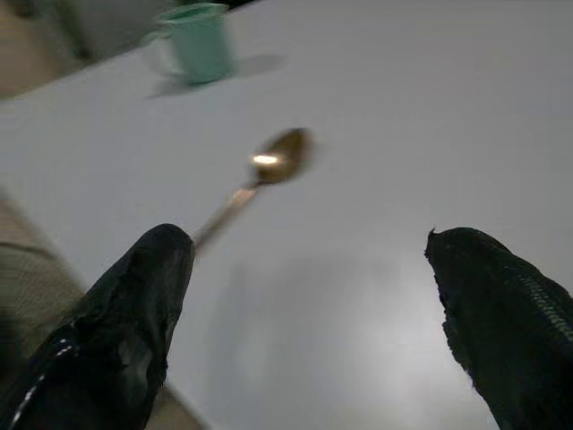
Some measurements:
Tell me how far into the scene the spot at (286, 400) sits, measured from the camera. About 15.8 centimetres from the camera.
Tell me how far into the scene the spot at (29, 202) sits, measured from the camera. About 31.4 centimetres from the camera.
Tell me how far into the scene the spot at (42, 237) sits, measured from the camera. About 27.3 centimetres from the camera.
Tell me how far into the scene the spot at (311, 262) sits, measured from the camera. About 21.1 centimetres from the camera.
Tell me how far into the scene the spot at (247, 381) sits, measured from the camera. About 16.7 centimetres from the camera.
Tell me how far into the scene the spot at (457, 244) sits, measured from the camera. About 8.7 centimetres from the camera.
